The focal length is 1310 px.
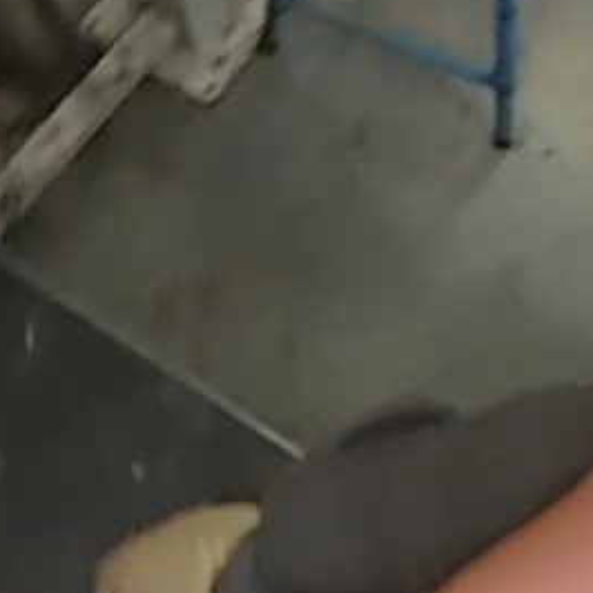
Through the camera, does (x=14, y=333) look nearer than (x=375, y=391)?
Yes

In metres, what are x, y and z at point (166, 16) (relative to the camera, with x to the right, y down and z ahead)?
(-0.143, -0.312, 1.474)

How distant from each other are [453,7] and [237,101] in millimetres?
273

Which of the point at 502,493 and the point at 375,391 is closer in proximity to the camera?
the point at 502,493

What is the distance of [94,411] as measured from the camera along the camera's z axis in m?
1.137

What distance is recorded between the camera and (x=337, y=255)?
147.0cm

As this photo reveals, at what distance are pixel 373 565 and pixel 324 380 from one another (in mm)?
902

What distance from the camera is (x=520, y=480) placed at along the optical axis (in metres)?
0.553

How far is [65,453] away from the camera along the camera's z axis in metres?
1.134

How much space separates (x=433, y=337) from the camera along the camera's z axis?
1.517m

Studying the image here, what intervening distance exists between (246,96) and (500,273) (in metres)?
0.359

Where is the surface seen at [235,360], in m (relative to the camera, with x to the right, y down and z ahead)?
(-0.064, 0.067, 1.431)

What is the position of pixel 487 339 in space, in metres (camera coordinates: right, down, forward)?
(0.227, 0.052, 1.553)

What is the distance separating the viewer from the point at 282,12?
1.478 m

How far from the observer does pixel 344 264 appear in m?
1.473

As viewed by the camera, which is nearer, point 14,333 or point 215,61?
point 14,333

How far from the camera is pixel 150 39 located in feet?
4.816

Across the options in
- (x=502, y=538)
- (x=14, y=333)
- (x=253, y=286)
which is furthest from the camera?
(x=253, y=286)

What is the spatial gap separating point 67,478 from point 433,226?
1.778ft

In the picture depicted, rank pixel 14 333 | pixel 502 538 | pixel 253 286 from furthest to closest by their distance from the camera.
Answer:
pixel 253 286
pixel 14 333
pixel 502 538

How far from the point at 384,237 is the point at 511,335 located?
216 millimetres

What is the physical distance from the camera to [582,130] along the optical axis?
1512mm

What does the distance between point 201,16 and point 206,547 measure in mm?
734
